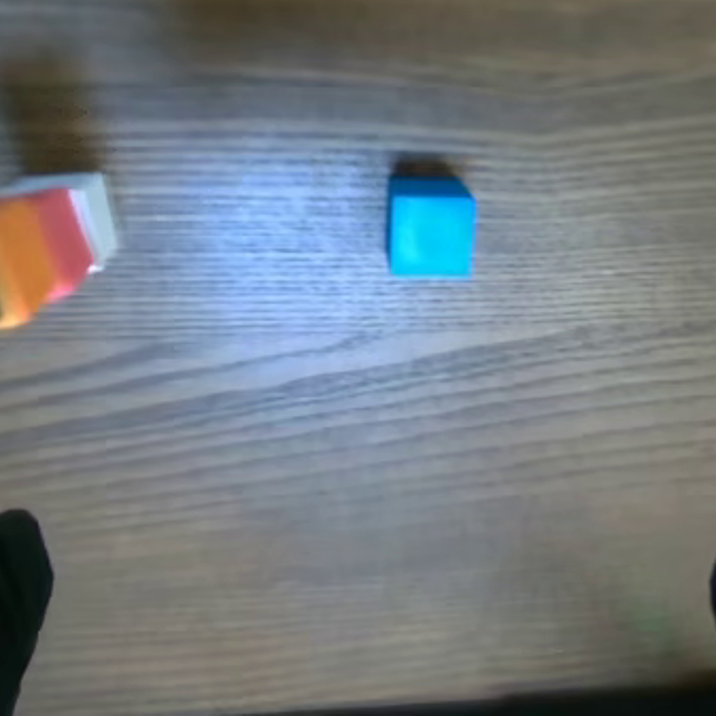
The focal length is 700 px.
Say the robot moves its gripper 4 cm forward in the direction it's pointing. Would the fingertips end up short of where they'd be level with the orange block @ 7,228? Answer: yes
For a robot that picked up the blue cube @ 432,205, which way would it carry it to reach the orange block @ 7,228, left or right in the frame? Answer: left
